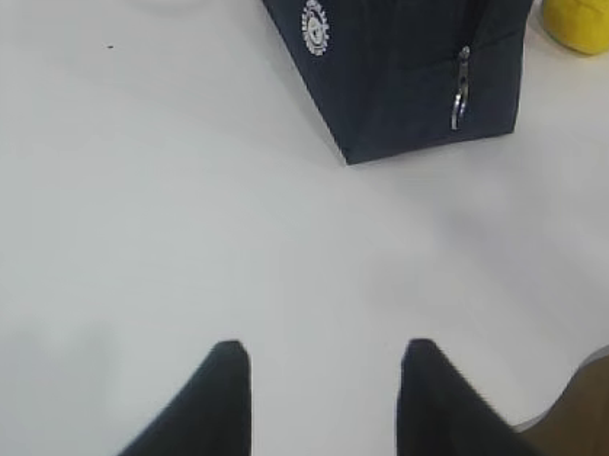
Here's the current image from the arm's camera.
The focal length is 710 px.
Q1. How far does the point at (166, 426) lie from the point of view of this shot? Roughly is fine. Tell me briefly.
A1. Looks like 9cm.

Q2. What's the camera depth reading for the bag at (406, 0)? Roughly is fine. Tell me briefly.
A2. I'd say 37cm.

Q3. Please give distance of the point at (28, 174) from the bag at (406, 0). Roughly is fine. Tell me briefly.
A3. Estimated: 25cm.

